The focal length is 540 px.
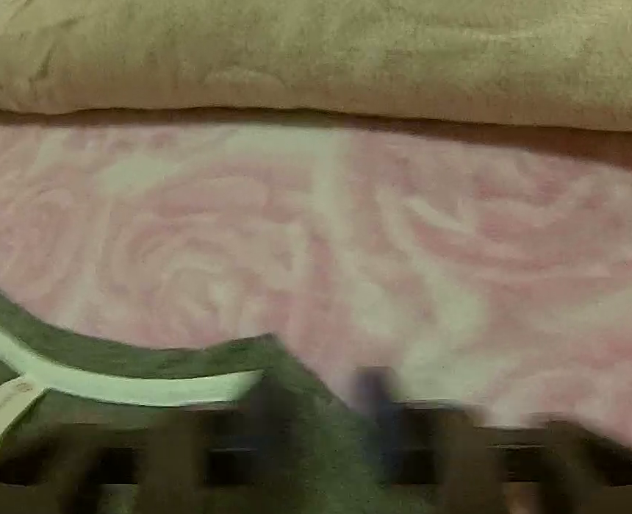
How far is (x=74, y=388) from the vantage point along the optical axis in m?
0.15

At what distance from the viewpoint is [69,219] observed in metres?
0.23

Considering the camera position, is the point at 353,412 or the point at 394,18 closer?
the point at 353,412

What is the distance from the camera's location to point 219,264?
19.4 cm

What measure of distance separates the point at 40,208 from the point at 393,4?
191 mm

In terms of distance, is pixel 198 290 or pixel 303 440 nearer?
pixel 303 440

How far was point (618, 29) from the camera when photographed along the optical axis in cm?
15.1

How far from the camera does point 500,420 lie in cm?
13.6

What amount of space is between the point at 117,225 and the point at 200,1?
105 mm

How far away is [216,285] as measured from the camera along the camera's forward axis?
0.620ft

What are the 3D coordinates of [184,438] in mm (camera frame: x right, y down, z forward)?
(-21, 29, 83)

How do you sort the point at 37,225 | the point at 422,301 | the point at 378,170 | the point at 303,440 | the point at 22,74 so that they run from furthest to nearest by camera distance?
the point at 22,74 > the point at 37,225 > the point at 378,170 > the point at 422,301 > the point at 303,440

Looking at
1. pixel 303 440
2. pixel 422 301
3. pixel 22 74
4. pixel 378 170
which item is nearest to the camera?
pixel 303 440

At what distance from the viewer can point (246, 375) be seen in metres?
0.14

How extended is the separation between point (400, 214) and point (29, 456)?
0.14 m

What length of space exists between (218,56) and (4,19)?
17.4 centimetres

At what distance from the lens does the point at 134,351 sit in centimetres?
16.0

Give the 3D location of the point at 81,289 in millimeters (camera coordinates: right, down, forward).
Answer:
(-95, 13, 207)

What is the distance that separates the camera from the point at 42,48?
272 mm

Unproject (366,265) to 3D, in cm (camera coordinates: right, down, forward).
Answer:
(1.6, 0.3, 17.6)

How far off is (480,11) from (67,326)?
0.19 metres

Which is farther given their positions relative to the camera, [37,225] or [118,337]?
[37,225]

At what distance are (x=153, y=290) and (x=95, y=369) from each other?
0.154ft
